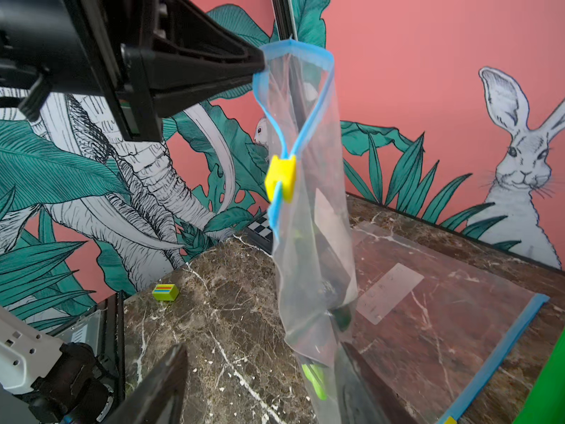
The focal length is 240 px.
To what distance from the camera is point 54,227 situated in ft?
1.70

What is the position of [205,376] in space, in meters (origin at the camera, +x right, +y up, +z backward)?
(-0.139, -0.275, -0.405)

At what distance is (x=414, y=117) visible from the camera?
541 millimetres

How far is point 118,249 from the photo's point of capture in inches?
24.10

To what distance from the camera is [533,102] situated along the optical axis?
39.8 centimetres

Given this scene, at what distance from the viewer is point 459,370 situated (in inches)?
13.70

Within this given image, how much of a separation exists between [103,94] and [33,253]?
665mm

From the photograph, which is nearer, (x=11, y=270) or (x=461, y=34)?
(x=461, y=34)

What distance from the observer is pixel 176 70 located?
0.403 feet

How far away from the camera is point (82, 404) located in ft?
1.13

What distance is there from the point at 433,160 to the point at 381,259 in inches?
9.00

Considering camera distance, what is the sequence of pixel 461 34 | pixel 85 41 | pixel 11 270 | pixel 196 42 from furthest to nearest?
pixel 11 270 → pixel 461 34 → pixel 196 42 → pixel 85 41

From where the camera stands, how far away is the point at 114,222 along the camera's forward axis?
0.59m

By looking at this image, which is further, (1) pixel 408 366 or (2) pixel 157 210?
(2) pixel 157 210

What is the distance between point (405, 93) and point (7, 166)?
0.85 metres

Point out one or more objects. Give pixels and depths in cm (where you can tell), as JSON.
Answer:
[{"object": "yellow slider", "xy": [281, 178]}, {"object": "empty bag", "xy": [436, 311], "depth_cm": 41.9}]

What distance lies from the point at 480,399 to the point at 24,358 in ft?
1.96

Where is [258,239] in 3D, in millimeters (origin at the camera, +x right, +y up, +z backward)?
(-70, -73, -651)
